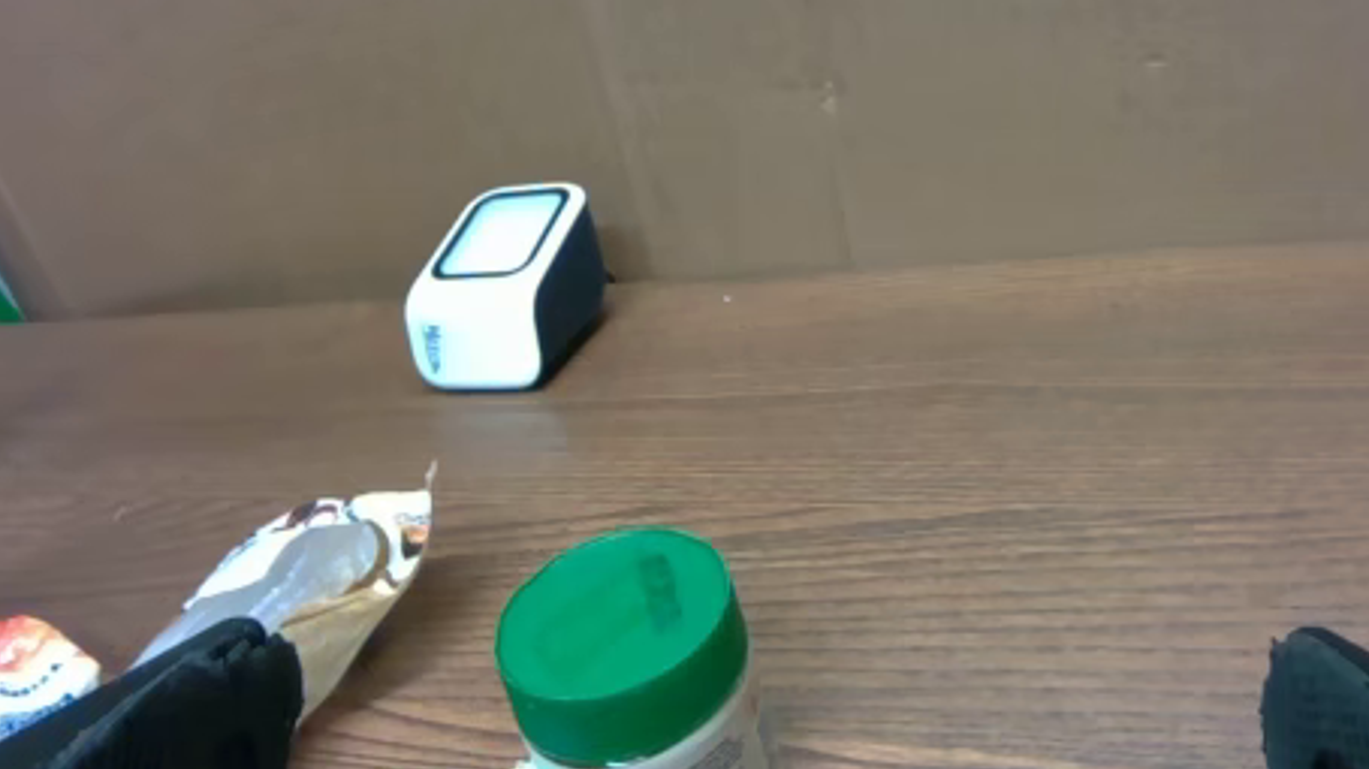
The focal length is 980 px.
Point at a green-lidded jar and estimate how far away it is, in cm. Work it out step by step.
Pixel: (622, 631)
Edges: (525, 736), (753, 677)
Span in the image = sqrt((753 - 525)**2 + (736 - 677)**2) = 236 px
Physical span ~ 6.0 cm
Depth = focal length * physical span / span in the image = 980 * 6.0 / 236 = 24.9 cm
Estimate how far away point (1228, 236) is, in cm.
58.5
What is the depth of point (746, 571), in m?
0.40
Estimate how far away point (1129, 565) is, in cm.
36.1
